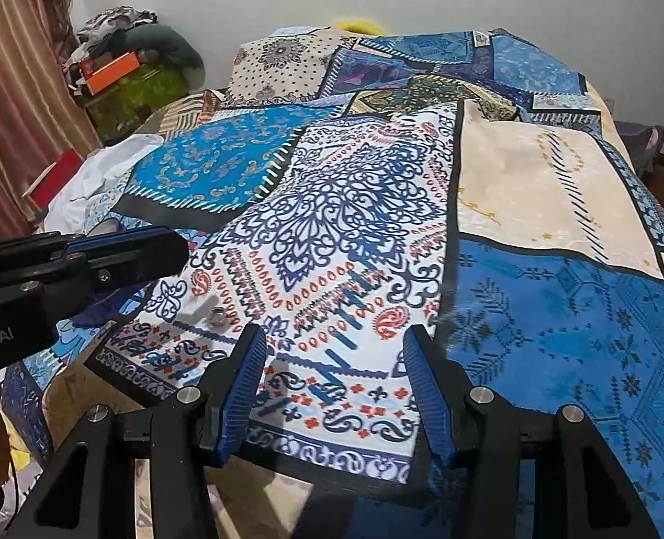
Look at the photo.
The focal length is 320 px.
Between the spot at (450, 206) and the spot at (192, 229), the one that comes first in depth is the spot at (450, 206).
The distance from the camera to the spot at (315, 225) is 18.1 centimeters.
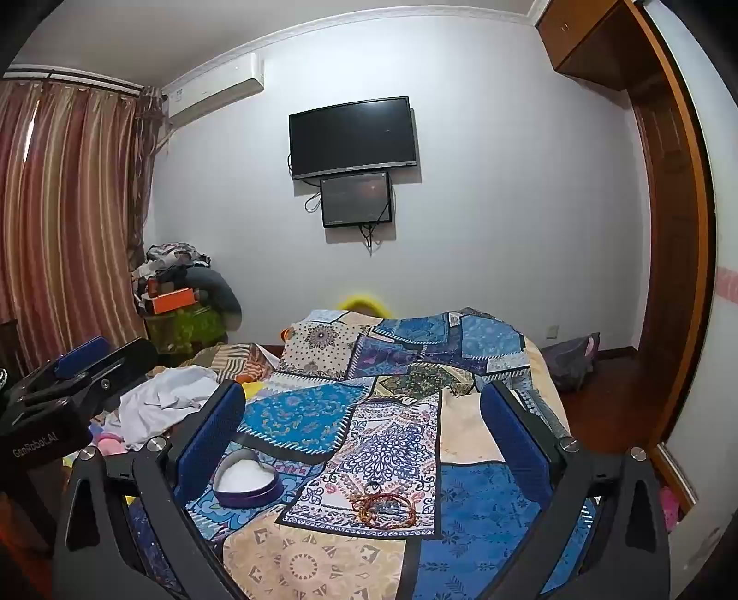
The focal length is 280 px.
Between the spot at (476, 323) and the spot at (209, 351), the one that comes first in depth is the spot at (476, 323).
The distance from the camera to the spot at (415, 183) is 150.4 centimeters.
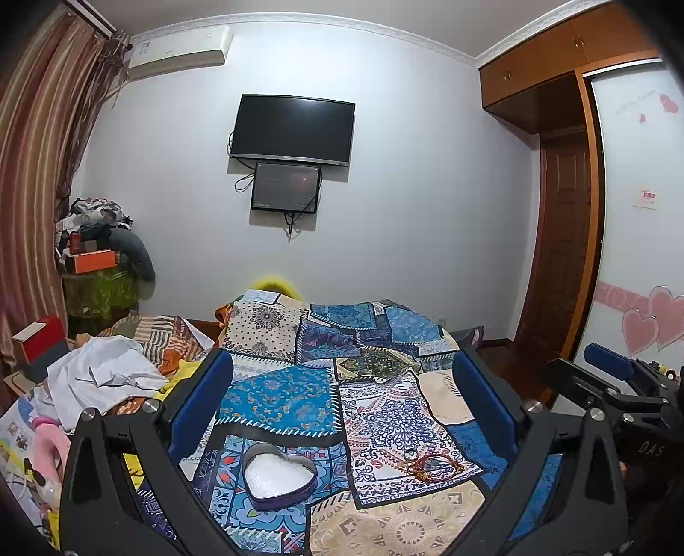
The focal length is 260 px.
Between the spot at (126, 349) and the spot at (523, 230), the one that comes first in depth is the spot at (126, 349).
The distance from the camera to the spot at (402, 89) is 150.7 centimeters.
